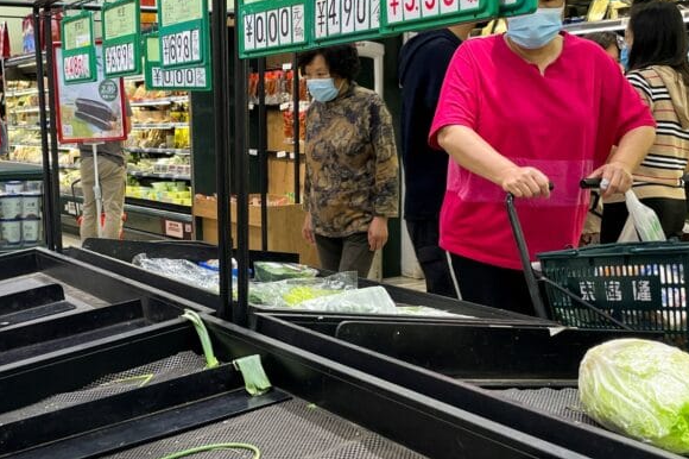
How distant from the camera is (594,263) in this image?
6.08 ft

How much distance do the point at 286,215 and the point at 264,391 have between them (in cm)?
525

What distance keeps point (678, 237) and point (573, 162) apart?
1497 mm

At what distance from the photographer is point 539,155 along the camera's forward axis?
243cm

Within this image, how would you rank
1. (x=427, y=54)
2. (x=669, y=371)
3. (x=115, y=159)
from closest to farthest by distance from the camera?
(x=669, y=371) → (x=427, y=54) → (x=115, y=159)

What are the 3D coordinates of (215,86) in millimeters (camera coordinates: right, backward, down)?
(-281, -1764, -310)

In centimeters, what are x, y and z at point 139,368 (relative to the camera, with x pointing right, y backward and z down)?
(-45, -175, 30)

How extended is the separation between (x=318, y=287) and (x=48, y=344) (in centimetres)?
81

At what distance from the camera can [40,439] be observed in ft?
4.65

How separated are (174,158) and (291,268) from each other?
7062 millimetres

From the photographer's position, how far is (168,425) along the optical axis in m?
1.45

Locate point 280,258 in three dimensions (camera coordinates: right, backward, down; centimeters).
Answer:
(-23, -297, 11)

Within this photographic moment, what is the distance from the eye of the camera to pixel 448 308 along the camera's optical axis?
7.19ft

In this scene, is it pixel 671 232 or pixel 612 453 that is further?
pixel 671 232

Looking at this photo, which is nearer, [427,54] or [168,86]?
[168,86]

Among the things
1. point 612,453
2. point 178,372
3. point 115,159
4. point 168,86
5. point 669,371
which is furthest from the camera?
point 115,159

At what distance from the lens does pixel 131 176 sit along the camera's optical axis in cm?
1055

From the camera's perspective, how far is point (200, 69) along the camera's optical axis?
197cm

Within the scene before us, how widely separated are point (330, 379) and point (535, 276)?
965 mm

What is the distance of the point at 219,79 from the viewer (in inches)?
68.5

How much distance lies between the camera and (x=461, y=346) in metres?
1.75

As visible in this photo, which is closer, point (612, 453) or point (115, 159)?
point (612, 453)

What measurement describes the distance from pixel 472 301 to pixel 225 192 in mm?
1108
